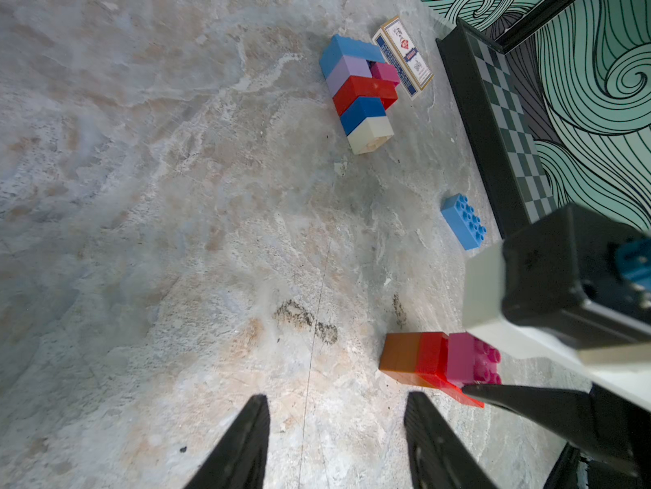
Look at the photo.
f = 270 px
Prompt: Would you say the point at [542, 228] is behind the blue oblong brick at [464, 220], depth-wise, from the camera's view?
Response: No.

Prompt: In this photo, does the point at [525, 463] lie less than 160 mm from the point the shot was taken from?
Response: No.

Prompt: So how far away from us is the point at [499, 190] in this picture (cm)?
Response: 42.8 cm.

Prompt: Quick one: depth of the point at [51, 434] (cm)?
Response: 12.7 cm.

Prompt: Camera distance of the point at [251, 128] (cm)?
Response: 22.4 cm.

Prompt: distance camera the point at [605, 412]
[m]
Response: 0.118 m.

